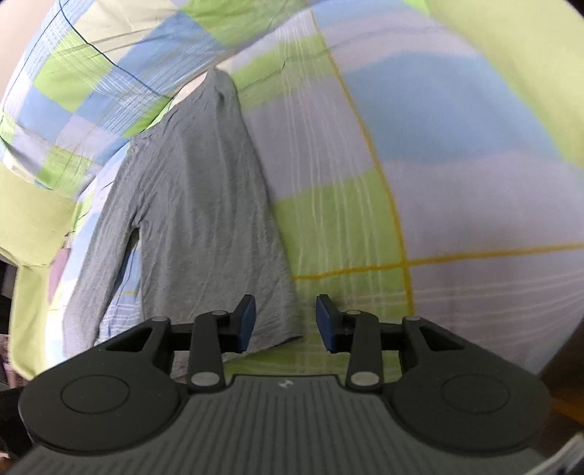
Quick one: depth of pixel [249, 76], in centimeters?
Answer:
Close to 31.7 cm.
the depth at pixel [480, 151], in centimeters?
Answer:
It's about 14.1 cm away.
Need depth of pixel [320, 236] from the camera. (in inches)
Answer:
I'd say 7.0 in.
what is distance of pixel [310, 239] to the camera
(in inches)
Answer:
I'd say 7.1 in.
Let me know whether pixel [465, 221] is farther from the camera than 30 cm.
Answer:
Nope.
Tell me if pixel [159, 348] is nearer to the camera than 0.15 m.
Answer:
Yep.
